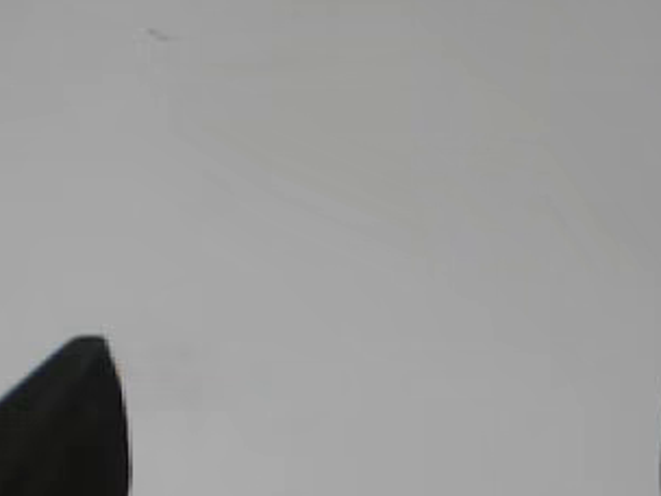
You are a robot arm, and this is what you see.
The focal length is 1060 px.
Query: Say how far the point at x=233, y=270 is from the point at x=7, y=57. In m, please. Just the number.
Result: 0.14
Query: how far away is the point at x=464, y=264 from the camera in this shot
In m, please. Just the number.
Result: 0.38
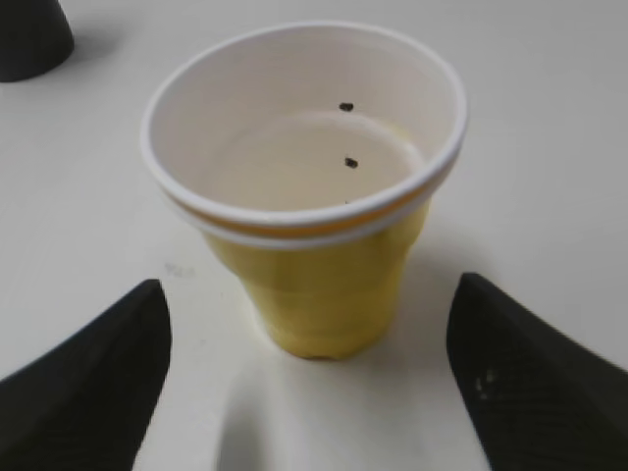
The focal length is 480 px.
Query: Say how far the point at x=91, y=117 is from the point at x=345, y=102. In m, please. Just the number.
Result: 0.17
Query: how far away is the point at x=377, y=416 from the camera in this shot
In m, please. Just the number.
Result: 0.14
